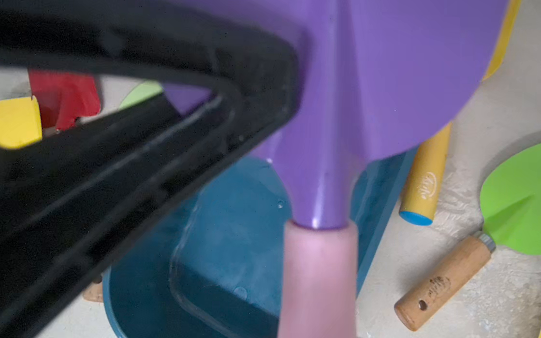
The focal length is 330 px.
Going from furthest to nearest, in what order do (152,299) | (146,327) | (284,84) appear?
(152,299) > (146,327) > (284,84)

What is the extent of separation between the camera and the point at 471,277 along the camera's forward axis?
0.736 feet

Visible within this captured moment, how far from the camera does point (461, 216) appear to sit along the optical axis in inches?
9.84

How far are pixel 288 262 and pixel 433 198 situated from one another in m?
0.193

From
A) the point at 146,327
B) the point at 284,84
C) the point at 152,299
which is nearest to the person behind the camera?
the point at 284,84

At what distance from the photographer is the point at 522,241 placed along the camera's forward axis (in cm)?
23.0

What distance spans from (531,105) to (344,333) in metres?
0.283

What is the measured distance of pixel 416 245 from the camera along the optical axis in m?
0.256

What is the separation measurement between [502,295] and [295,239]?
0.821 ft

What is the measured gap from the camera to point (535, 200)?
0.231 meters

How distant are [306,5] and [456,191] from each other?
0.243 meters

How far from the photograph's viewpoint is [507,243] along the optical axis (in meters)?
0.234

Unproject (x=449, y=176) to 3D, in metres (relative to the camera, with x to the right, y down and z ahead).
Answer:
(0.152, 0.006, 0.258)

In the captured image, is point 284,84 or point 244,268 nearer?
point 284,84

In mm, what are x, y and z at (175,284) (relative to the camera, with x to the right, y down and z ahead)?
(-79, 94, 296)

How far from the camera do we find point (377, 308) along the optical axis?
0.839ft

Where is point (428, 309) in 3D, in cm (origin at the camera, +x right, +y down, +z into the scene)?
(11.3, 9.3, 21.6)

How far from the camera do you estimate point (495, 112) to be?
256 mm

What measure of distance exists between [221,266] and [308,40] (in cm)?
24.9

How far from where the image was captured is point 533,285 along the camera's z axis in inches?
9.02

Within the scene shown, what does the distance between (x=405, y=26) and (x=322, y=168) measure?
0.113 feet

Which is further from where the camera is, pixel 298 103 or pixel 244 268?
pixel 244 268

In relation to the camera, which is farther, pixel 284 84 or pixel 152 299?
pixel 152 299
